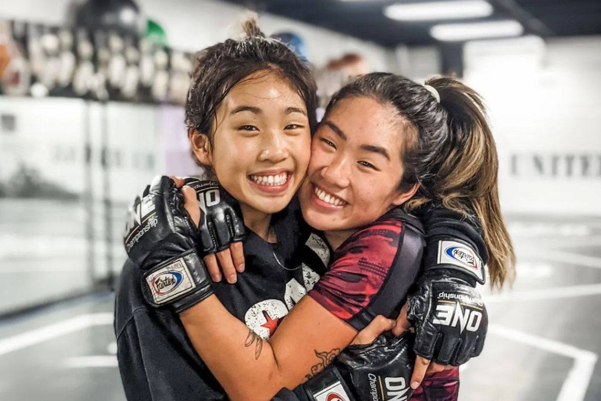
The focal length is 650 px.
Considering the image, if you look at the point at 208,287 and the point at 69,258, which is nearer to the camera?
the point at 208,287

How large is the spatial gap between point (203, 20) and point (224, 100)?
8268mm

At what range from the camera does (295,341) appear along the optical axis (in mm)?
1258

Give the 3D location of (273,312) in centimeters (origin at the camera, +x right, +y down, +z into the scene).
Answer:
(-6, 23, 135)

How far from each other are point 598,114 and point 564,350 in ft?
35.7

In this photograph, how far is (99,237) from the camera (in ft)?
31.1

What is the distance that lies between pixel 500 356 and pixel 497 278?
10.9 ft

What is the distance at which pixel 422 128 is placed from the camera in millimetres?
1407

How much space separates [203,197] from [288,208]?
22cm

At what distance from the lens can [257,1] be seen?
9.71 metres

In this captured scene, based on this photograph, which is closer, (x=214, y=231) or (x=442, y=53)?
(x=214, y=231)

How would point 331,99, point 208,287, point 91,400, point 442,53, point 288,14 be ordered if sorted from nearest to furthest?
point 208,287 → point 331,99 → point 91,400 → point 288,14 → point 442,53

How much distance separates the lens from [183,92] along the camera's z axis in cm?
679

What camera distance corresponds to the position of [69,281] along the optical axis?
6.95 meters

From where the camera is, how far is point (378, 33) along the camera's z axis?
14.0 m

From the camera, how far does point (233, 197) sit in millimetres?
1377

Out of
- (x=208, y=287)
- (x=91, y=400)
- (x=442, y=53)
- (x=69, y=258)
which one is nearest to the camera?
(x=208, y=287)

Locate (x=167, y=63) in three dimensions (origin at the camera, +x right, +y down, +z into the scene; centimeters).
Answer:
(-134, -138, 653)

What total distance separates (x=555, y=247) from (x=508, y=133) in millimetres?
5994

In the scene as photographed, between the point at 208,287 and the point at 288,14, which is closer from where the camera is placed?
the point at 208,287

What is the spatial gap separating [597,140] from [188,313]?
14504 millimetres

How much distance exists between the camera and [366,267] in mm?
1293

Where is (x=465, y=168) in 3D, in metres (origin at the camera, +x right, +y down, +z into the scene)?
(0.37, -0.07, 1.46)
